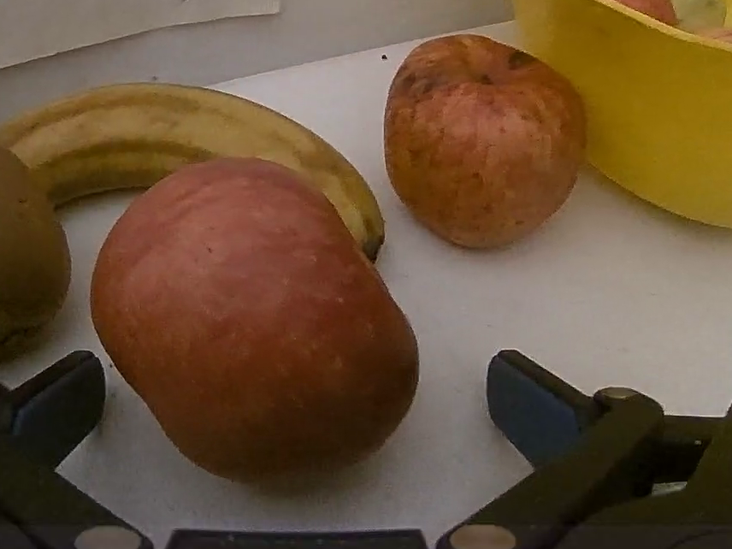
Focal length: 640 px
Q1. If the goal is to get the yellow bowl at x=717, y=146 nearer the photo's vertical midline, should I tap its left or right side?
A1. right

Q2. Is the yellow bowl at x=717, y=146 closer to the image's right edge than to its left edge?
A2. yes

